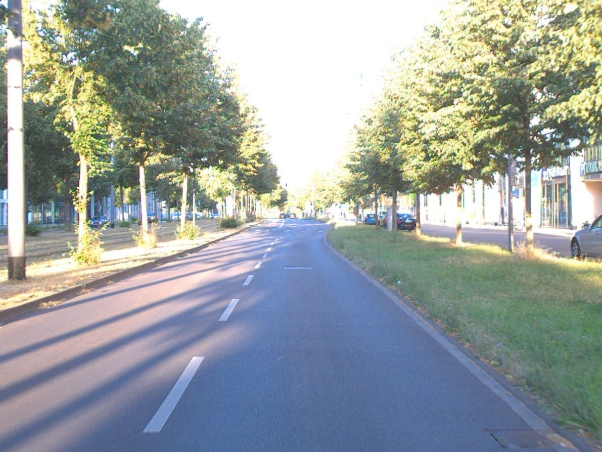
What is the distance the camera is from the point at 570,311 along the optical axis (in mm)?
12026

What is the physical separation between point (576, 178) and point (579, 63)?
4645 centimetres

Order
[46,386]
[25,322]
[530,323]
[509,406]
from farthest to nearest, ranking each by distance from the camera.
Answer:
[25,322]
[530,323]
[46,386]
[509,406]

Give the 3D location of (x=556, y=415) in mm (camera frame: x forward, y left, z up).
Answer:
(6458, -2027, -1432)

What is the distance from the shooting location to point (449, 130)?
2190 centimetres

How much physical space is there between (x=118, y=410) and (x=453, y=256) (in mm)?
20452

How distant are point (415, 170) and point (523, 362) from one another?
76.3 ft

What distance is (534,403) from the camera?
706 cm

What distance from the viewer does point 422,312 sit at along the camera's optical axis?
1329 cm

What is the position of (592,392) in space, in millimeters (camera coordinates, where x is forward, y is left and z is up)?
(6353, -2277, -1237)

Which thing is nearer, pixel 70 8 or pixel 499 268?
pixel 70 8

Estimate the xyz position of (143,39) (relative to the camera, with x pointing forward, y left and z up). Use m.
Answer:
(21.58, 4.17, 4.70)

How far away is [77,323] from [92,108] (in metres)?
11.6

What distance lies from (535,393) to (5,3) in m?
11.0

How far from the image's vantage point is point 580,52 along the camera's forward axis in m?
11.4

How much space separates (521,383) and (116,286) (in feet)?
40.2

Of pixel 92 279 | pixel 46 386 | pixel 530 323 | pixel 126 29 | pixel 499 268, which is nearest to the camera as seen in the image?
pixel 46 386

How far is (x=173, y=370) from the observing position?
8452 mm

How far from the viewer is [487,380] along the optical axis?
807 cm

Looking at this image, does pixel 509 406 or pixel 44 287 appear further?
pixel 44 287

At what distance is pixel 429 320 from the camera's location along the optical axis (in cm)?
1218

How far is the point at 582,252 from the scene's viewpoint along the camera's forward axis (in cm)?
2329

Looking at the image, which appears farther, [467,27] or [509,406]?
[467,27]
